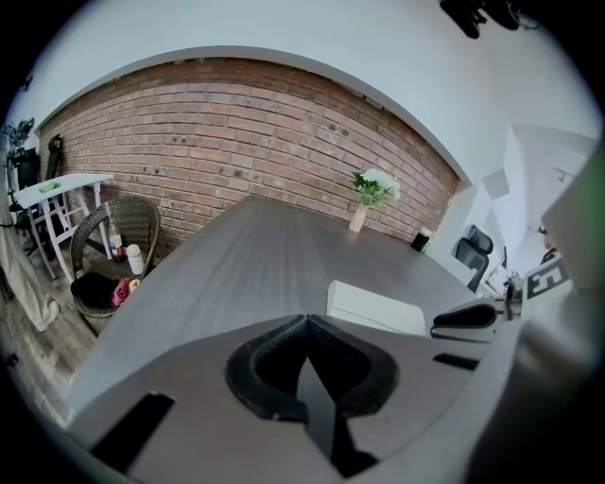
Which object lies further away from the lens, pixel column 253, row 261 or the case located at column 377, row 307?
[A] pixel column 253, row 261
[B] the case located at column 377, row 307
A
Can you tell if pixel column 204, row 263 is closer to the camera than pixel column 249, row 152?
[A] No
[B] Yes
B
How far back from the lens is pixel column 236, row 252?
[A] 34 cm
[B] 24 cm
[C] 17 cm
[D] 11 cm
B
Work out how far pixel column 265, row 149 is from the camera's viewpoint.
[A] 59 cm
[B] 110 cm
A
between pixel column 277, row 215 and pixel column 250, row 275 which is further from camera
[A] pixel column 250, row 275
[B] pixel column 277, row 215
B
